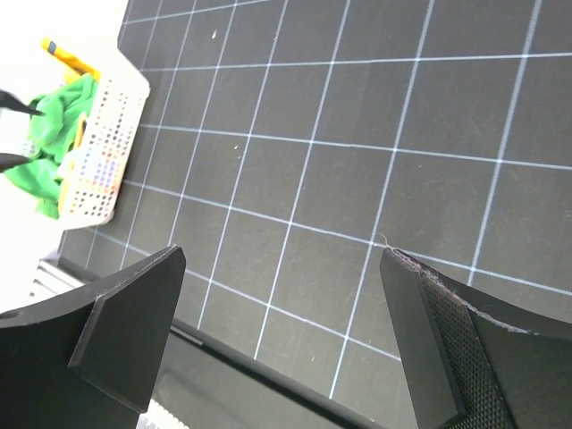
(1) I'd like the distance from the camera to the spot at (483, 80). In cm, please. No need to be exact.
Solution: 36 centimeters
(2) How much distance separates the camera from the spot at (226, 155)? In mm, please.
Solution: 525 millimeters
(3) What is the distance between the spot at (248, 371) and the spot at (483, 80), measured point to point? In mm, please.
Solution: 432 millimeters
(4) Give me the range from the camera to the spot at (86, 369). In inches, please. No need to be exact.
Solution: 3 inches
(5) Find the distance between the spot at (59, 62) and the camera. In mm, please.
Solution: 651 millimeters
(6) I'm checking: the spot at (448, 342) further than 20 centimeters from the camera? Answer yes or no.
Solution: no
